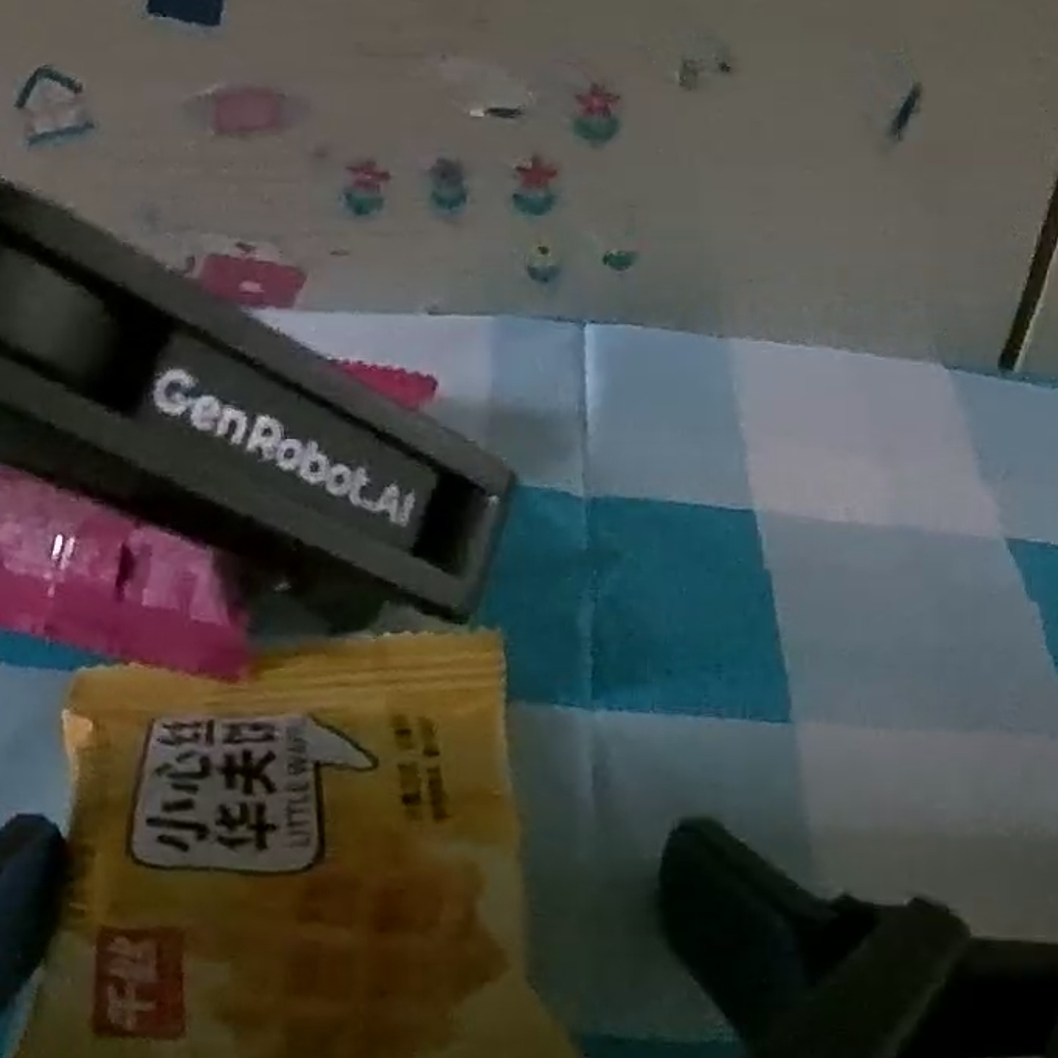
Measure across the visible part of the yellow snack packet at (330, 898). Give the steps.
Real size ≈ 5.1 cm
Edges: (58, 914), (522, 887)
Apparent size = √((522 - 58)² + (914 - 887)²) = 465 px
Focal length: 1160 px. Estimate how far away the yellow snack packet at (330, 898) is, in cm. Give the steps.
Depth = focal length × real size / apparent size = 1160 × 5.1 / 465 = 12.7 cm
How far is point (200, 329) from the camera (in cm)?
10.8
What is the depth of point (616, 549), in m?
0.20
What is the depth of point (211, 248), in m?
0.26
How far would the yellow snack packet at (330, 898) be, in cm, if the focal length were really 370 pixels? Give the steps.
Depth = focal length × real size / apparent size = 370 × 5.1 / 465 = 4.1 cm
